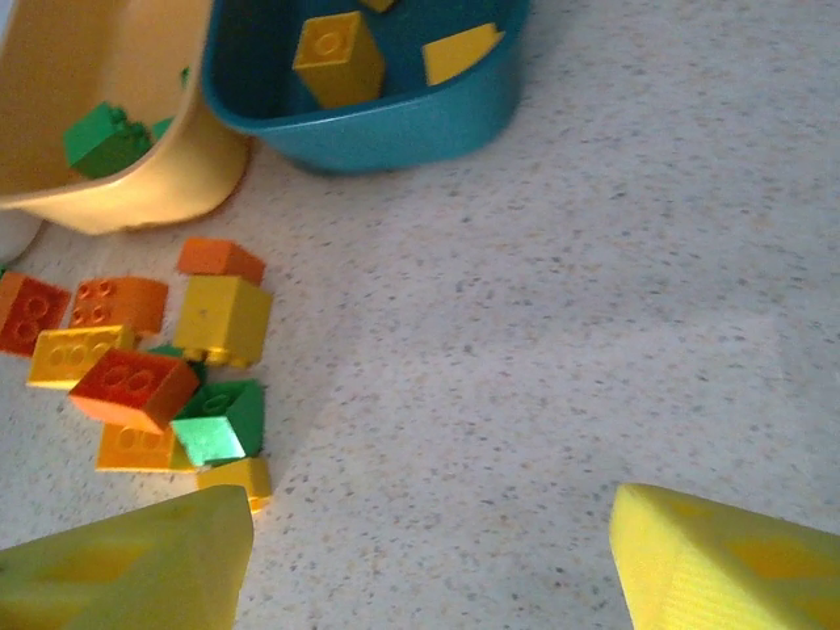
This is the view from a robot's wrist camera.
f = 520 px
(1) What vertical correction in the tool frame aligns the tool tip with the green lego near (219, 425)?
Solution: Down by 7.8 cm
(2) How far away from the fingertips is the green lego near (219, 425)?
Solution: 17.5 cm
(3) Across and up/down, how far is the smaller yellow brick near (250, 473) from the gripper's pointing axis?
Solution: Left by 8.3 cm and down by 9.9 cm
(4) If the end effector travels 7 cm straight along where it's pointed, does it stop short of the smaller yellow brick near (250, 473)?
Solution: Yes
